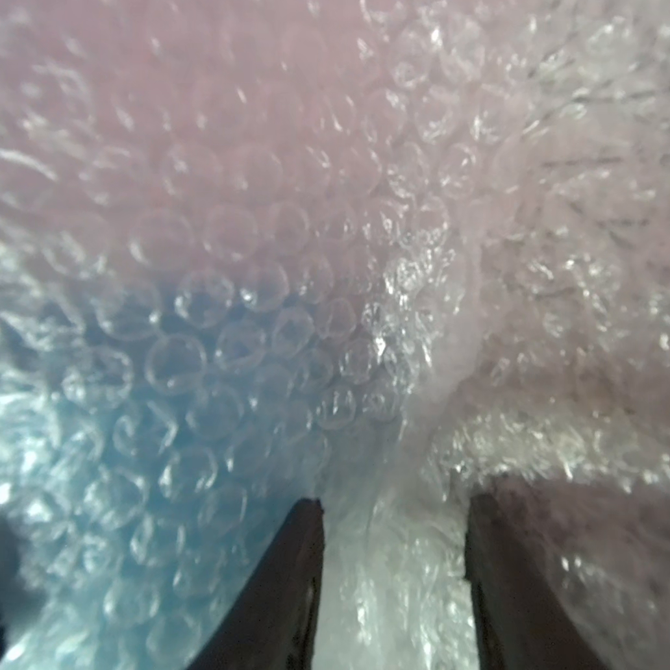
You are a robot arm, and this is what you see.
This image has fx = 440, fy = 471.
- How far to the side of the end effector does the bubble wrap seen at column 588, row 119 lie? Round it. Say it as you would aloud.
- Right three centimetres
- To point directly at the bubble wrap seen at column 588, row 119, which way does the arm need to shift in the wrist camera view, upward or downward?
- Up
